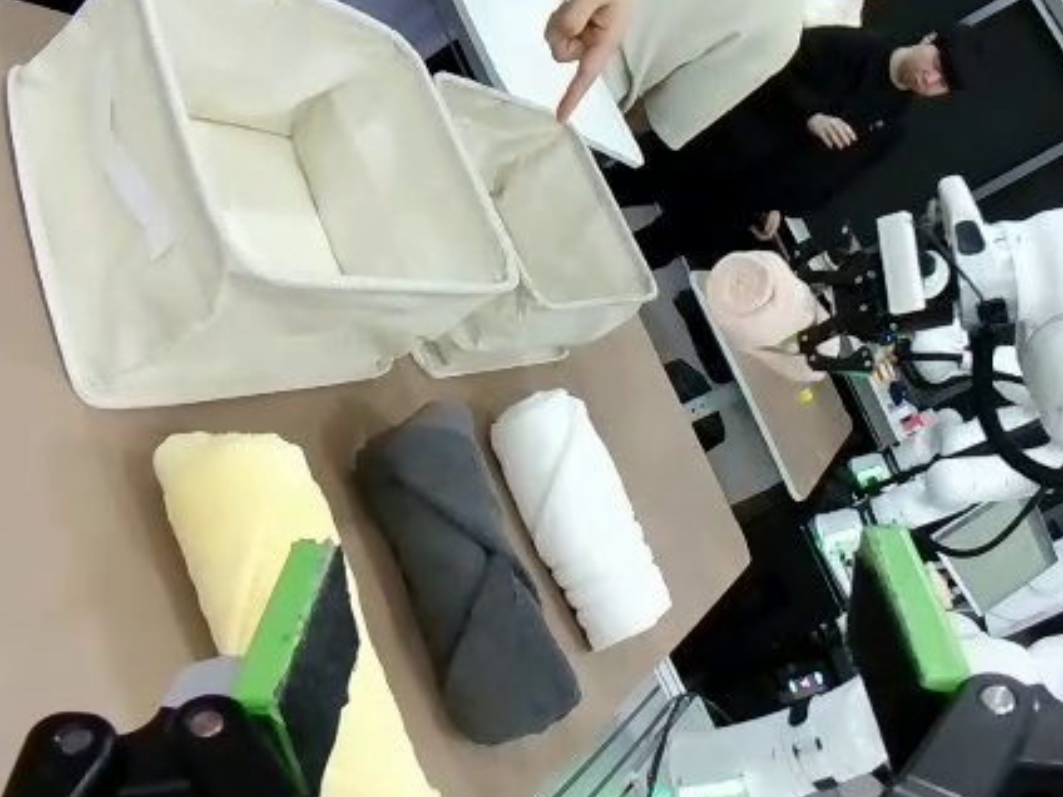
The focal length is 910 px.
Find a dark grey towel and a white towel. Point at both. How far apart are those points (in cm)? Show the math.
Dark grey towel: pixel (422, 472), depth ≈ 53.4 cm
White towel: pixel (560, 472), depth ≈ 69.4 cm
Gap across the image ≈ 8.3 cm
Depth gap = 69.4 − 53.4 = 16.0 cm
Total distance = √(gap across the image² + depth gap²) = √(8.3² + 16.0²) = 18.0 cm
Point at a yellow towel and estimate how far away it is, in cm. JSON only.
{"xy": [244, 497], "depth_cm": 40.1}
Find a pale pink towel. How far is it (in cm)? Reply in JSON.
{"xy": [783, 304], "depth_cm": 75.1}
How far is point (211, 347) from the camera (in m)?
0.426
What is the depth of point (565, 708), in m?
0.514
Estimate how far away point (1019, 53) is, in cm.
394.6
